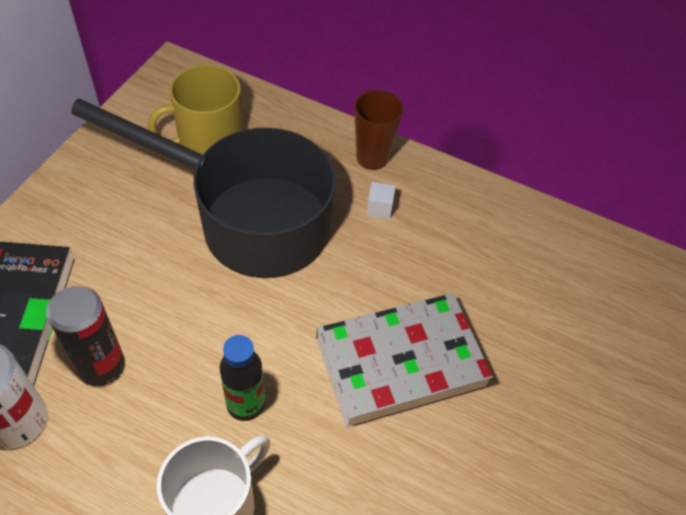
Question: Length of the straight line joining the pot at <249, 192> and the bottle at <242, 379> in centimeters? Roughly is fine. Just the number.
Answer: 33

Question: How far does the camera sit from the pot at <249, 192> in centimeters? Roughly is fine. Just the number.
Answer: 100

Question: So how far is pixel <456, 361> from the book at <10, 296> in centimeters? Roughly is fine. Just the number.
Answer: 52

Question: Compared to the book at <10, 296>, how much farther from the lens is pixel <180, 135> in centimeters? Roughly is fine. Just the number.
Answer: 13

